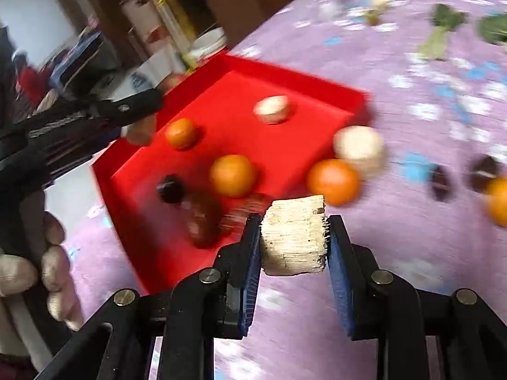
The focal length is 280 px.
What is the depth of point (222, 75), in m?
0.379
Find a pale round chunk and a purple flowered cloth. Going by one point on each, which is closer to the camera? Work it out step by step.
Pale round chunk: pixel (359, 146), depth ≈ 19.9 cm
Purple flowered cloth: pixel (503, 292), depth ≈ 11.9 cm
Depths: 11.9 < 19.9
Closer: purple flowered cloth
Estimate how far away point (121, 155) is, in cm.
31.2
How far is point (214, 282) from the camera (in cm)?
7.6
